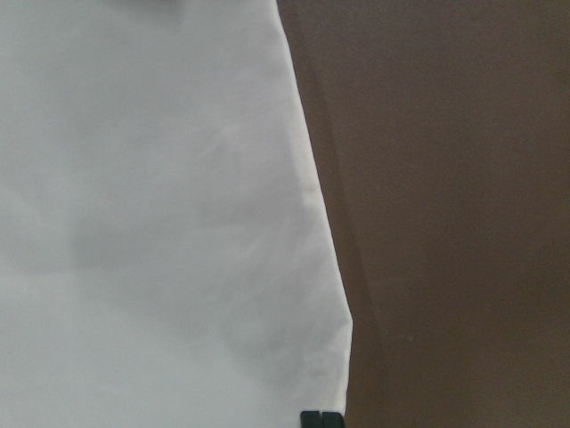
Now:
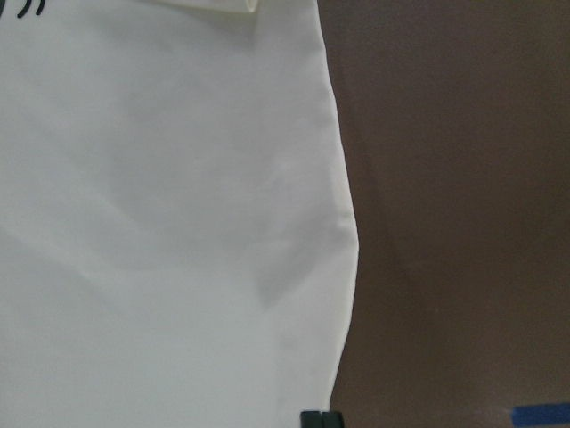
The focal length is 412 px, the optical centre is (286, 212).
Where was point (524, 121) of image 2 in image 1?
[512, 106]
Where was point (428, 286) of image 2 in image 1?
[401, 311]
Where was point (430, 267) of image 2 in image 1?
[403, 286]
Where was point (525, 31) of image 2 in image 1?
out of view
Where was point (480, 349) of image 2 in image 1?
[465, 387]
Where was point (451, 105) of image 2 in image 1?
[426, 87]
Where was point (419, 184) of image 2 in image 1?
[388, 184]
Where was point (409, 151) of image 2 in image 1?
[375, 143]
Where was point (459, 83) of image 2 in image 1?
[434, 59]
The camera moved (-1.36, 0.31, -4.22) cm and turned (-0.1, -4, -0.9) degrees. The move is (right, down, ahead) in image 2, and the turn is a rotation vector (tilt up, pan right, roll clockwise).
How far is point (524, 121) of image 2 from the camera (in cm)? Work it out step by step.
Same point in image 1: (512, 106)
Lens distortion: small
Without the rotation = (512, 106) rotated by (0.1, 4, 0.9) degrees = (553, 105)
Shift in x = 553 - 524 = 29 px
Pixels from centre = 553 - 286 = 267 px
Depth = (focal length * move right - pixels from centre * move ahead) / shift = (412 * (-1.36) - 267 * (-4.22)) / 29 = (-560.32 - (-1126.74)) / 29 = 566.42 / 29 = 19.5 cm
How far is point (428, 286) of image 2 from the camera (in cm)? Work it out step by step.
Same point in image 1: (401, 311)
Lens distortion: small
Without the rotation = (401, 311) rotated by (0.1, 4, 0.9) degrees = (431, 314)
Shift in y = 314 - 286 = 28 px
Pixels from centre = 314 - 212 = 102 px
Depth = (focal length * move down - pixels from centre * move ahead) / shift = (412 * 0.31 - 102 * (-4.22)) / 28 = (127.72 - (-430.44)) / 28 = 558.16 / 28 = 19.9 cm
